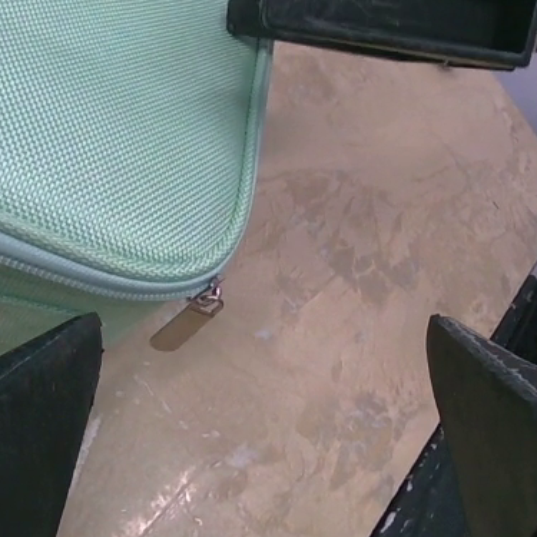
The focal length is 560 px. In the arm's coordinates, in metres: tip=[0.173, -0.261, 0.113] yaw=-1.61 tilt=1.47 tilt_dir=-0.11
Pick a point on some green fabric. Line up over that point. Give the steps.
Green fabric: pixel (36, 73)
Spot straight below the gripper: (118, 425)
Gap right in the image ≈ -0.071 m
Gap up in the image ≈ 0.058 m
Image right, in the arm's axes = (cos(yaw), sin(yaw)) = (cos(-1.61), sin(-1.61)) = (-0.039, -0.999)
Image up, in the arm's axes = (-sin(yaw), cos(yaw)) = (0.999, -0.039)
Move = gap right × image right + gap up × image up = -0.071 × (-0.039, -0.999) + 0.058 × (0.999, -0.039) = (0.061, 0.069) m
New position = tip + move = (0.173, -0.261) + (0.061, 0.069) = (0.234, -0.192) m
Distance to move = √(0.061² + 0.069²) = 0.092 m
Lined up before moving (within 0.02 m)? 0.092 ≥ 0.02, so no
